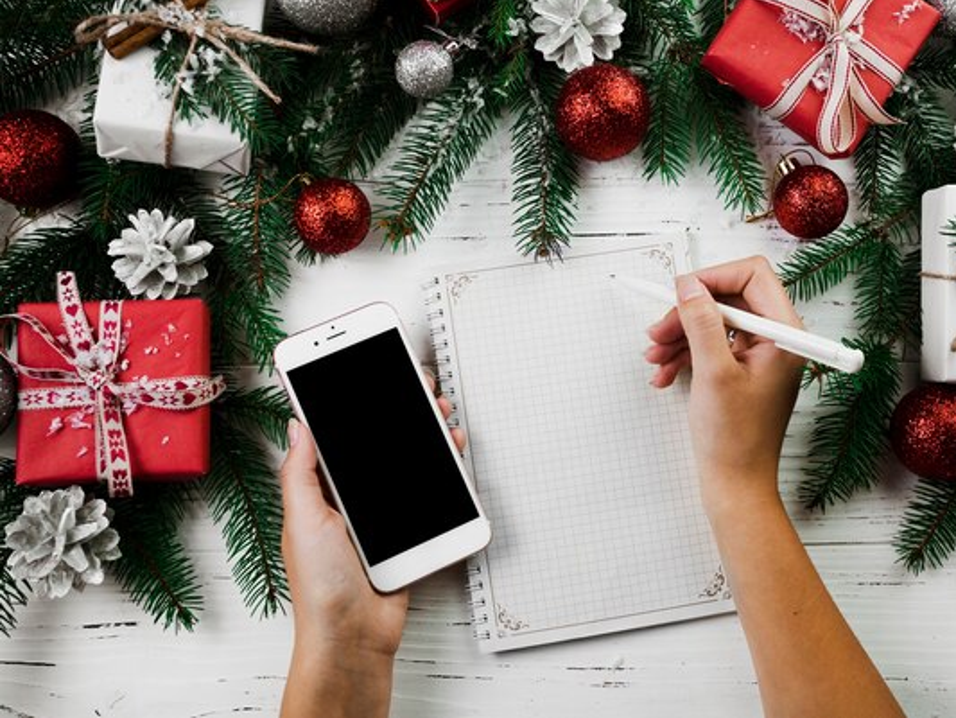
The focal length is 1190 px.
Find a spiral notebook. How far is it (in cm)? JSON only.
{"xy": [573, 449], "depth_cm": 66.4}
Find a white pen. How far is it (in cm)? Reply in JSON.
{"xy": [763, 329], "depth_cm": 57.8}
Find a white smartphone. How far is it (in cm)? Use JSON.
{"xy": [384, 446], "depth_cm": 63.1}
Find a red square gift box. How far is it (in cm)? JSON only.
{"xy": [130, 390], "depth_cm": 61.6}
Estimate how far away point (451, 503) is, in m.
0.635
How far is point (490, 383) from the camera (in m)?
0.665
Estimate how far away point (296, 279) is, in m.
0.667
